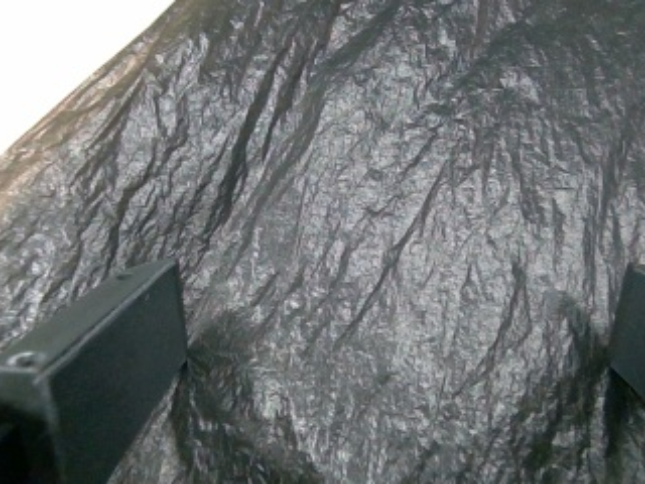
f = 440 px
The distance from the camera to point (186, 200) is 11.8 centimetres.
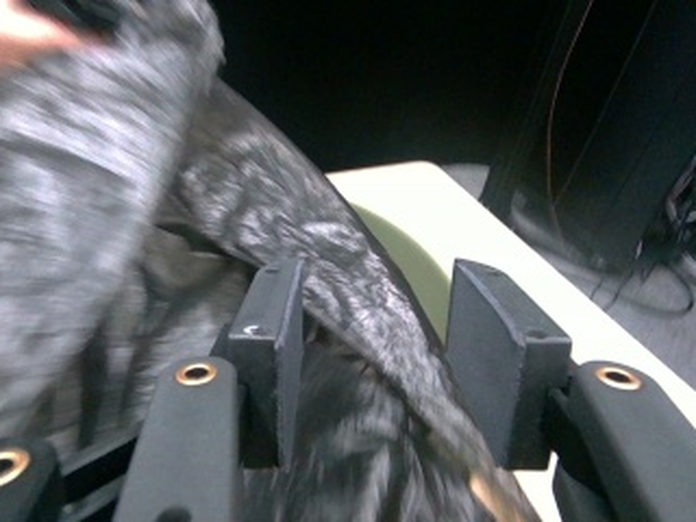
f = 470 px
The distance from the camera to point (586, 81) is 144.5 centimetres.
